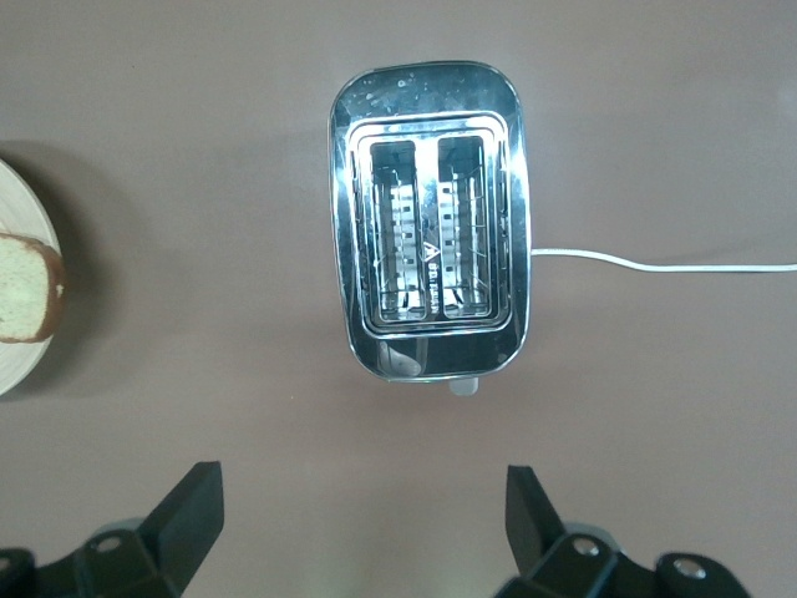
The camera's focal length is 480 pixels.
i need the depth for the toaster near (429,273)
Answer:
around 40.3 centimeters
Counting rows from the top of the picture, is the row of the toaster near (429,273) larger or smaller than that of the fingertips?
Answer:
smaller
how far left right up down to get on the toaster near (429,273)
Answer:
right 3.6 centimeters, then up 5.5 centimeters
